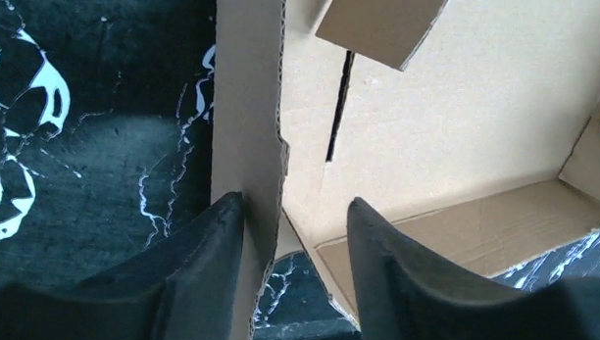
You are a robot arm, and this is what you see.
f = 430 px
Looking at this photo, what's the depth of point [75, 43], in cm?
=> about 14.5 centimetres
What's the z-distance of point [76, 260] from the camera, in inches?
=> about 7.7 inches
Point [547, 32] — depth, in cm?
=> about 25.4 centimetres
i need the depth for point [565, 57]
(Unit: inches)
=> about 10.9 inches
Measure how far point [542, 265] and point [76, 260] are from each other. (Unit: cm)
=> about 46.9 centimetres
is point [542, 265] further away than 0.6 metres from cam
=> nope
